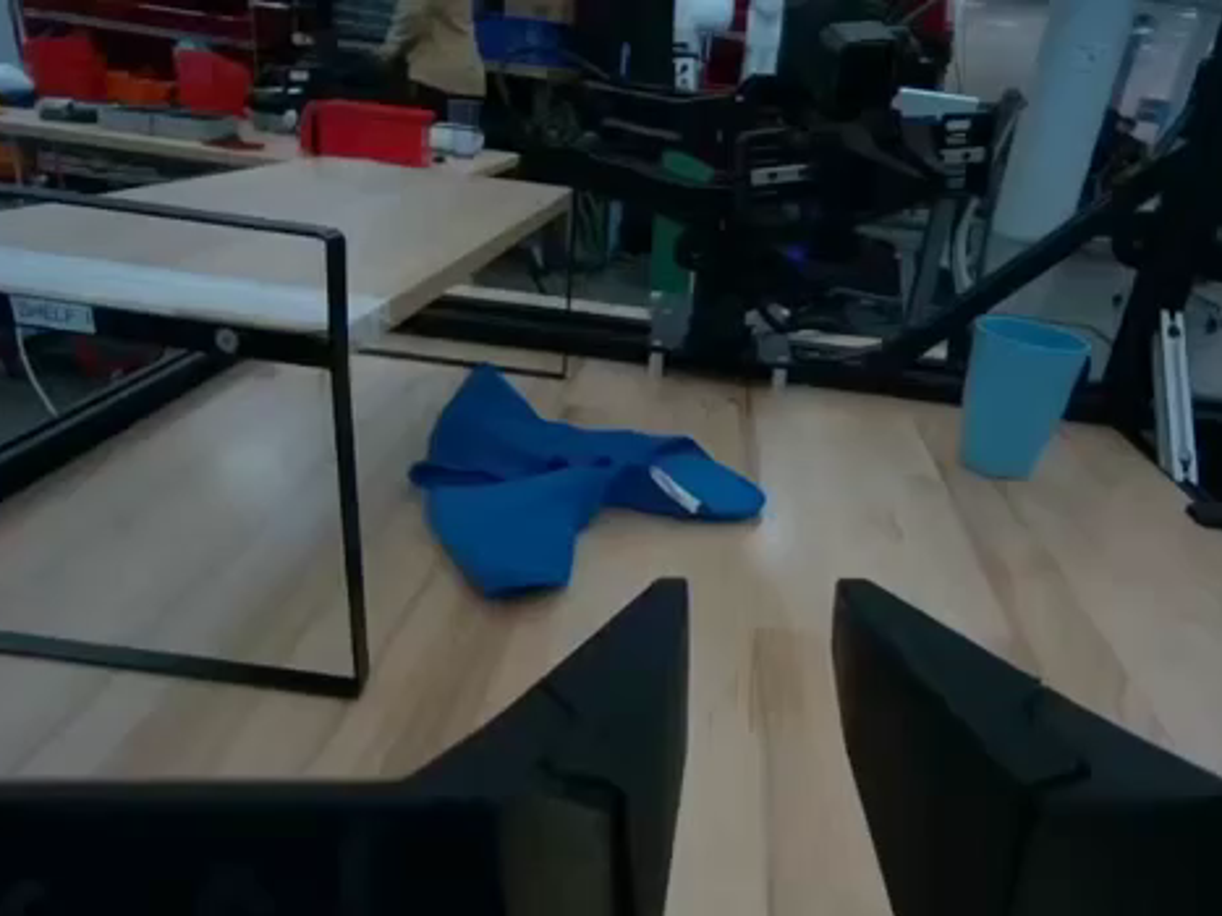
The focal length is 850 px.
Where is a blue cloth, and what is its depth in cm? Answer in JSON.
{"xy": [522, 475], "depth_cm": 49.4}
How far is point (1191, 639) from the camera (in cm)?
45.8
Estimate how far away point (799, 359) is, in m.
0.712
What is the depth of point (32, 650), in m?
0.339
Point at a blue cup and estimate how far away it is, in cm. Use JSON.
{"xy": [1027, 354], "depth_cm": 57.0}
